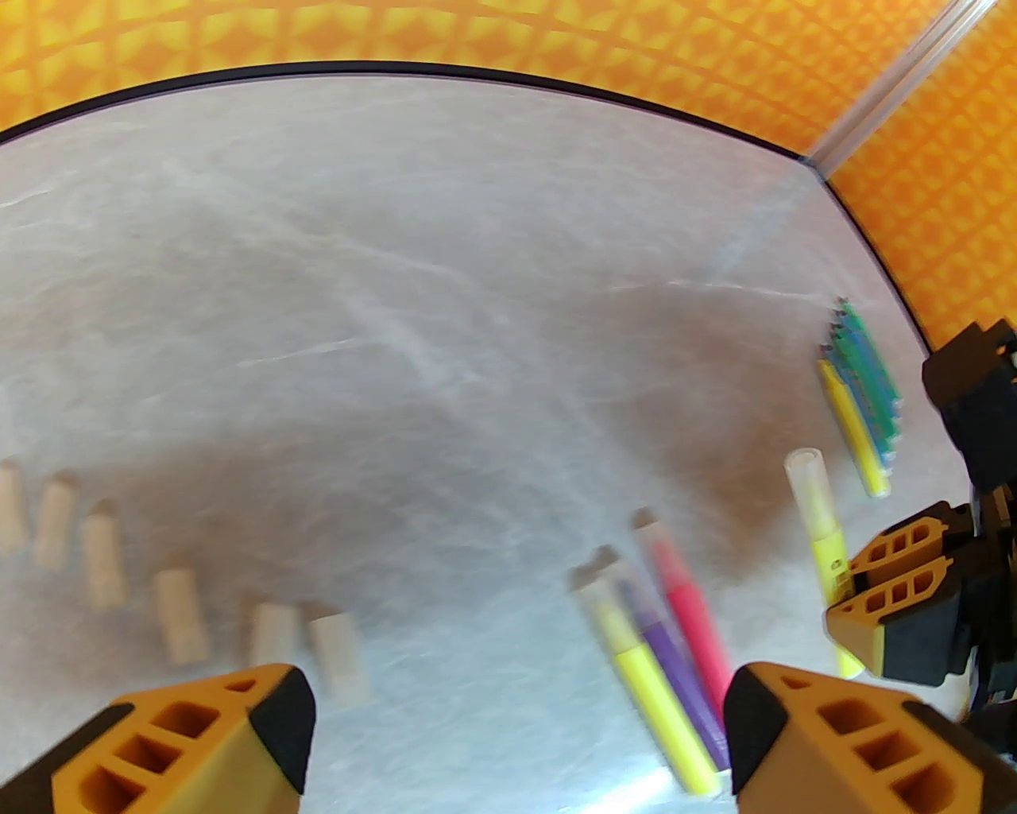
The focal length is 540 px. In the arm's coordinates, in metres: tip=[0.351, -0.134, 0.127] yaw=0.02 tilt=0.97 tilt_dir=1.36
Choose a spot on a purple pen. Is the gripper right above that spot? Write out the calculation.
Purple pen: pixel (669, 649)
Where the gripper would land: (385, 670)
Error right in the picture ≈ 0.126 m
Error up in the picture ≈ 0.006 m
Picture right, in the arm's axes = (cos(yaw), sin(yaw)) = (cos(0.02), sin(0.02)) = (1.000, 0.020)
Picture up, in the arm's axes = (-sin(yaw), cos(yaw)) = (-0.020, 1.000)
Move = error right × picture right + error up × picture up = 0.126 × (1.000, 0.020) + 0.006 × (-0.020, 1.000) = (0.126, 0.009) m
Goal = tip + move = (0.351, -0.134) + (0.126, 0.009) = (0.477, -0.125) m
Distance to move = √(0.126² + 0.009²) = 0.126 m
Lined up (within 0.02 m)? 0.126 ≥ 0.02, so no
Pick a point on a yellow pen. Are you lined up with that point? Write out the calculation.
Yellow pen: pixel (863, 451)
Where the gripper would land: (385, 670)
Error right in the picture ≈ 0.348 m
Error up in the picture ≈ 0.132 m
Picture right, in the arm's axes = (cos(yaw), sin(yaw)) = (cos(0.02), sin(0.02)) = (1.000, 0.020)
Picture up, in the arm's axes = (-sin(yaw), cos(yaw)) = (-0.020, 1.000)
Move = error right × picture right + error up × picture up = 0.348 × (1.000, 0.020) + 0.132 × (-0.020, 1.000) = (0.345, 0.139) m
Goal = tip + move = (0.351, -0.134) + (0.345, 0.139) = (0.696, 0.005) m
Distance to move = √(0.345² + 0.139²) = 0.372 m
Lined up (within 0.02 m)? 0.372 ≥ 0.02, so no
